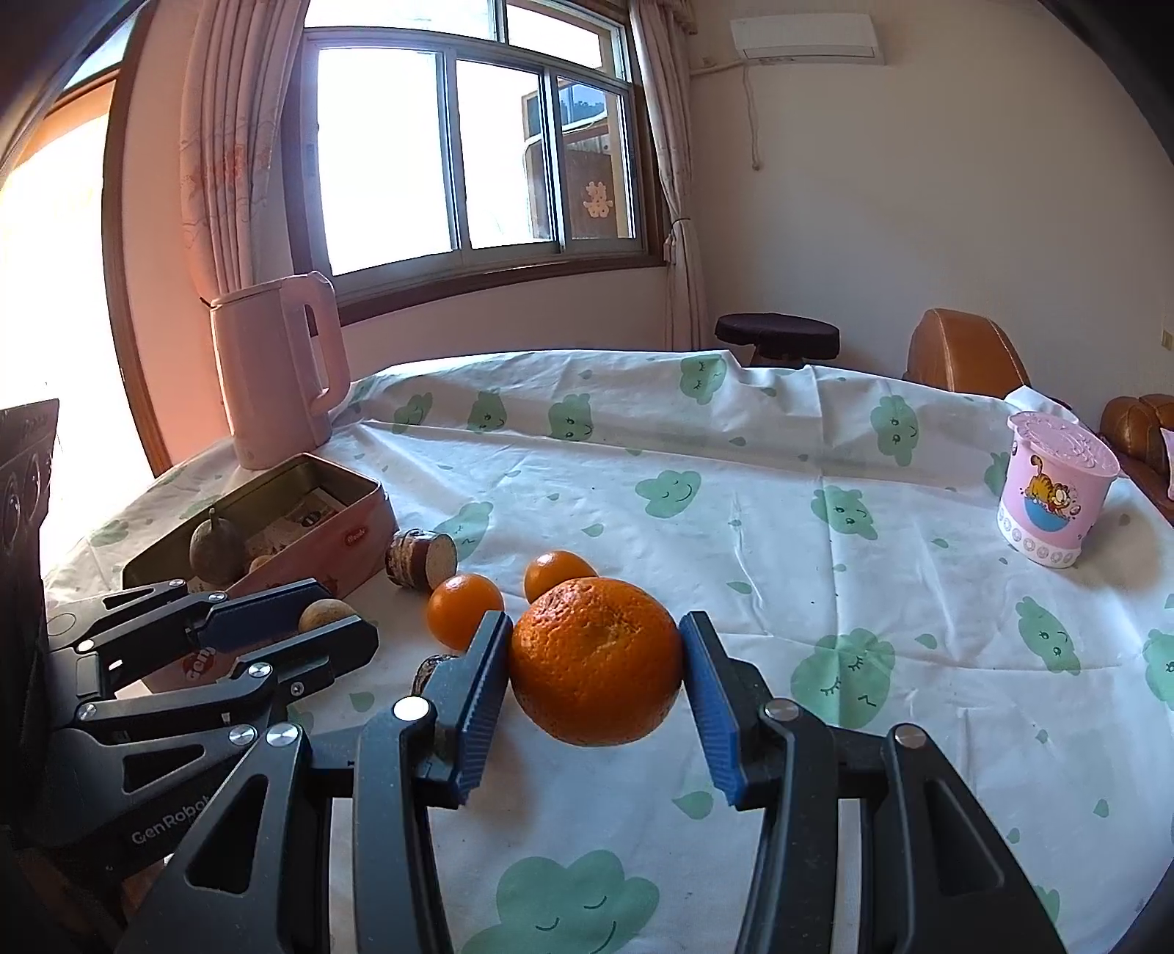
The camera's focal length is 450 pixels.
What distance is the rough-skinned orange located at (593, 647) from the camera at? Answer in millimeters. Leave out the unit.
99
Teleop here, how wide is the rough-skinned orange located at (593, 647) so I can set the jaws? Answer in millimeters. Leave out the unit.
41
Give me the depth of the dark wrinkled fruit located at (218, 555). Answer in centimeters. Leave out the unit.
23
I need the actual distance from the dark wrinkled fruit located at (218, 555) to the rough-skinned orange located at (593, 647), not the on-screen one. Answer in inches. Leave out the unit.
12
